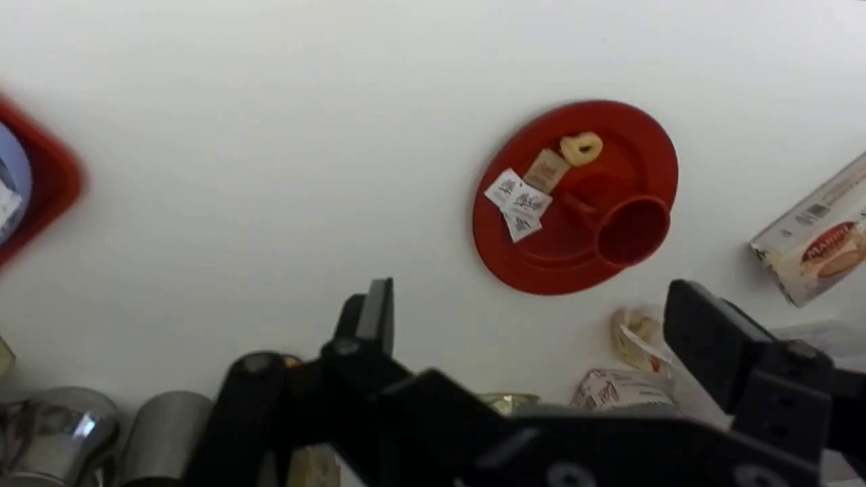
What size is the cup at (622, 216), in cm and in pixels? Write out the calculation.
Physical size ~ 10.7 cm
Edges: (599, 180), (648, 256)
Size in the image = sqrt((648 - 599)**2 + (256 - 180)**2) = 90 px
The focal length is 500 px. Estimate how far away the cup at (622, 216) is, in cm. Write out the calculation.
Depth = focal length * physical size / size in the image = 500 * 10.7 / 90 = 59.4 cm
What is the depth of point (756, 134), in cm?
61.4
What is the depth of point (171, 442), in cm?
59.9
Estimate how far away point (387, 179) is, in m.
0.554
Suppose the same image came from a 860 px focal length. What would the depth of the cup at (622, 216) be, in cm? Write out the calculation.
Depth = focal length * physical size / size in the image = 860 * 10.7 / 90 = 102.2 cm
